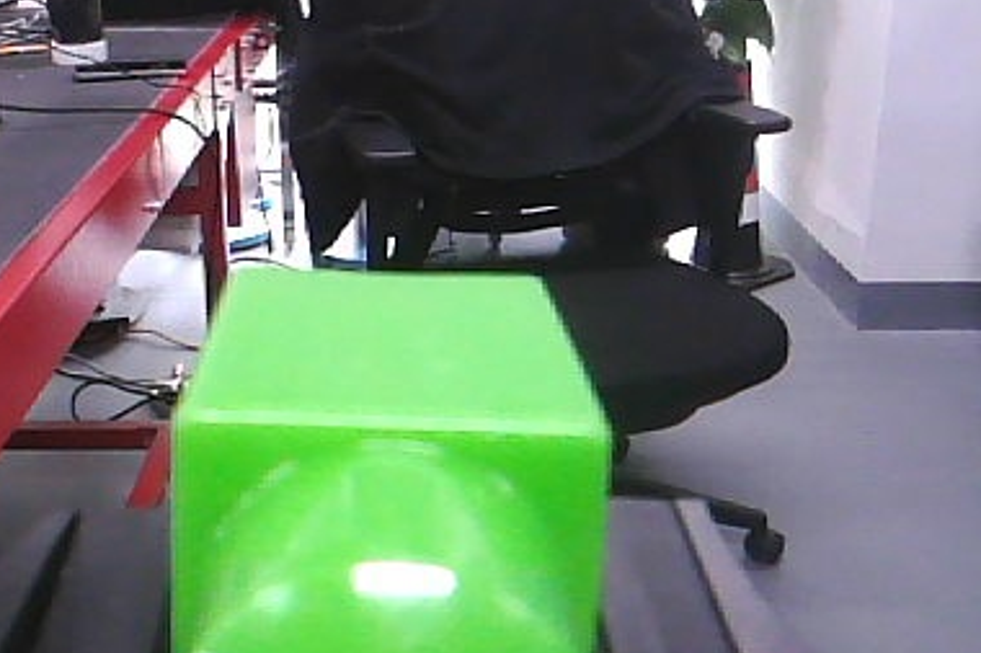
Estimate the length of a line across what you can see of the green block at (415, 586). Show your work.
True size: about 3.0 cm
Edges: (169, 582), (602, 590)
Size in pixels = sqrt((602 - 169)^2 + (590 - 582)^2) = 433 px
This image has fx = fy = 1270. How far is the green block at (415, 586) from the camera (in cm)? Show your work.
Distance from the camera = focal length * true size / size in pixels = 1270 * 3.0 / 433 = 8.8 cm
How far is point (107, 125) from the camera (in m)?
1.565
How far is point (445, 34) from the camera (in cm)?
191.3
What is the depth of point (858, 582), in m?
1.904
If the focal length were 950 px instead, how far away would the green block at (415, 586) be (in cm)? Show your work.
Distance from the camera = focal length * true size / size in pixels = 950 * 3.0 / 433 = 6.6 cm
